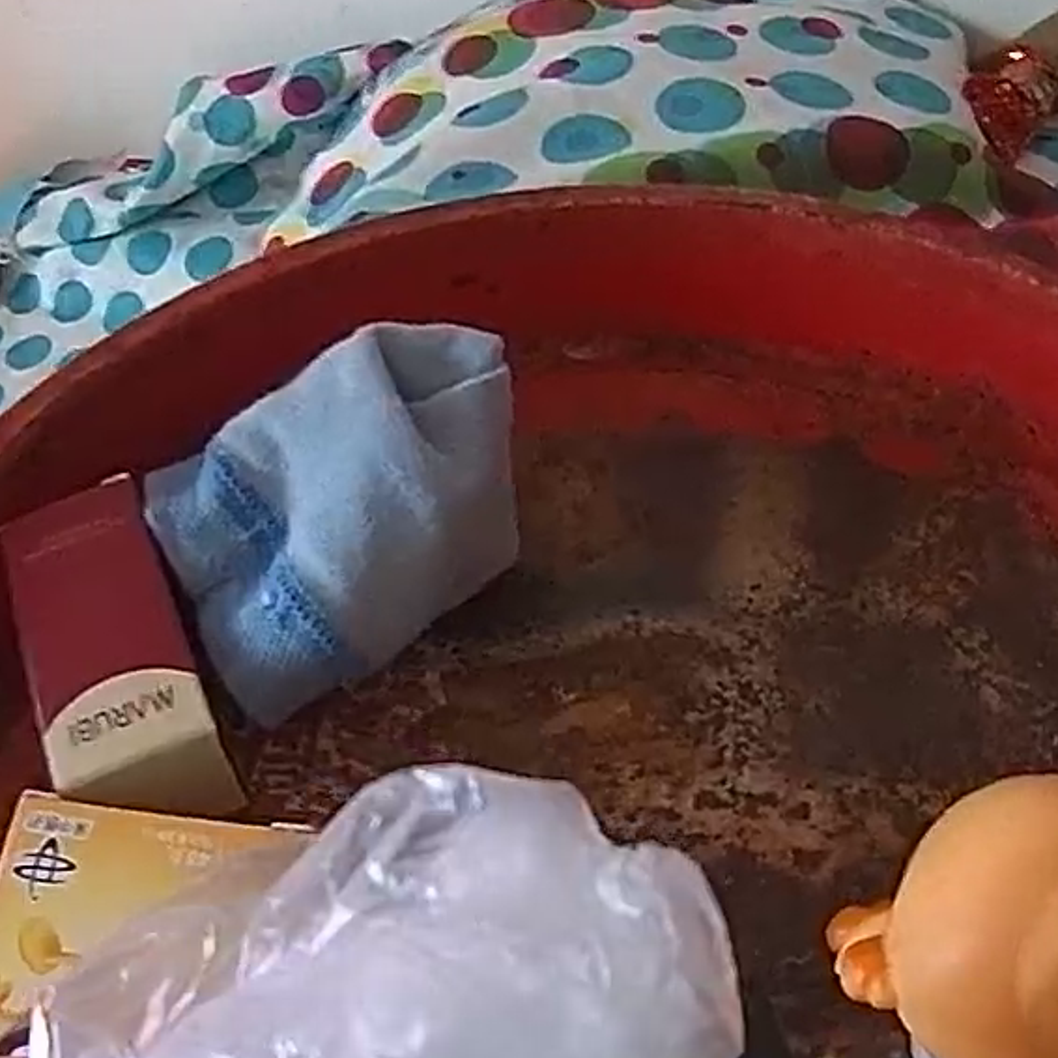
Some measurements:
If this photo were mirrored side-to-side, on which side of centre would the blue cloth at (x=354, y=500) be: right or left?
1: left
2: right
2
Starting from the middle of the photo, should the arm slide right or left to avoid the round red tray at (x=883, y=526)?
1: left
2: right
1
